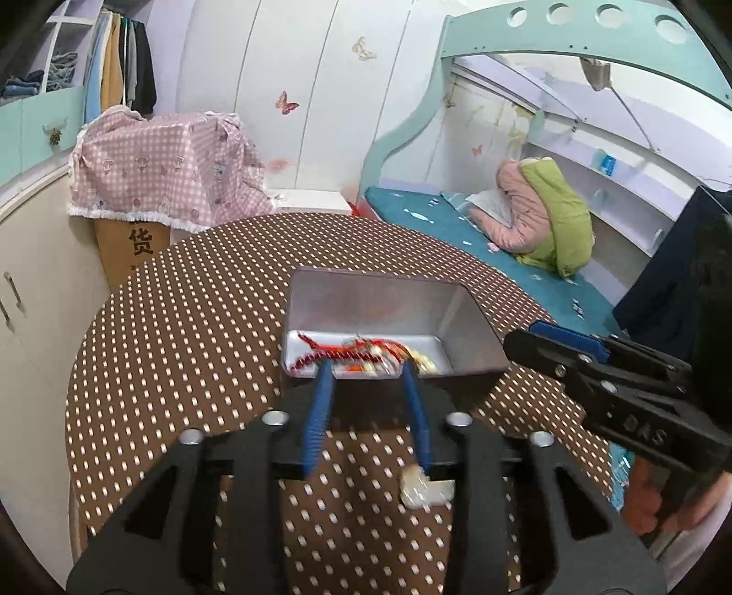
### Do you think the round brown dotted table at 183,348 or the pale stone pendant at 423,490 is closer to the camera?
pale stone pendant

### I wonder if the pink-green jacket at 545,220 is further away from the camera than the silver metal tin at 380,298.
Yes

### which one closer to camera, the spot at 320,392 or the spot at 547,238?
spot at 320,392

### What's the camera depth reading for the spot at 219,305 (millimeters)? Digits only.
246

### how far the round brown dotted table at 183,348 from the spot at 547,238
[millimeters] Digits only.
1421

